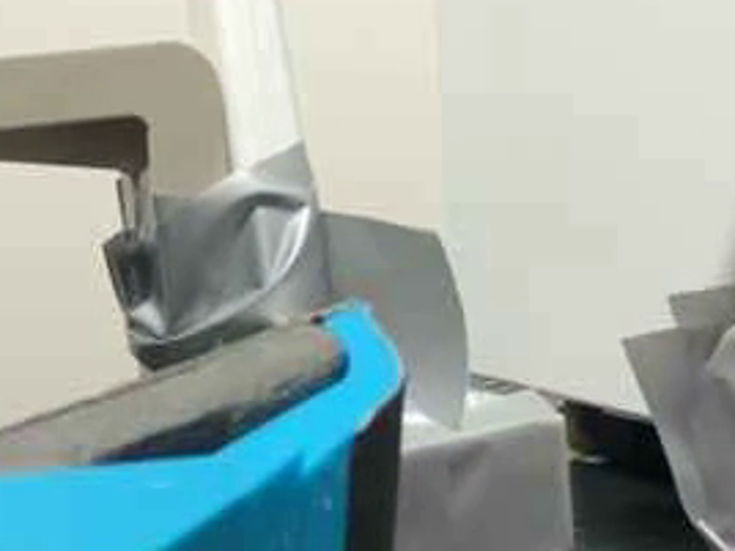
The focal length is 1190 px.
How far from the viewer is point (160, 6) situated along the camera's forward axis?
3.448 feet

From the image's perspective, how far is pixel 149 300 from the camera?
335mm

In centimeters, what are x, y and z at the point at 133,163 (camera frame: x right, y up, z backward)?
(-6.5, 3.1, -32.5)

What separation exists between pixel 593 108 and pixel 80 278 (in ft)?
1.996

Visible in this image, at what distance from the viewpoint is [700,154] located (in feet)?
1.883

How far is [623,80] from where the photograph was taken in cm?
60.2

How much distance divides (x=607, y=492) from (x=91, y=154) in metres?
0.415

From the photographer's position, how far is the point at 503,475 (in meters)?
0.360

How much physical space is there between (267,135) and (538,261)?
368mm

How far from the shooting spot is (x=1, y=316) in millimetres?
1072

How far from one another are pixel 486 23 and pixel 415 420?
369mm

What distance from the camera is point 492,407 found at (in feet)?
1.228

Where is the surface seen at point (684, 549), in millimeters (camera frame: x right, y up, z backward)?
(140, -122, -575)

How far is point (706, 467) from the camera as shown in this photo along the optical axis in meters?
0.544

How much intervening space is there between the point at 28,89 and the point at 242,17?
6.4 centimetres

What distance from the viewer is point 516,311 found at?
0.692 metres

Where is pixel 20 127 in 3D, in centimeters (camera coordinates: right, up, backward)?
(-9.1, 3.9, -30.5)

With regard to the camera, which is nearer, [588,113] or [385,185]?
[588,113]

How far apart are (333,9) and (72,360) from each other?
0.417 m
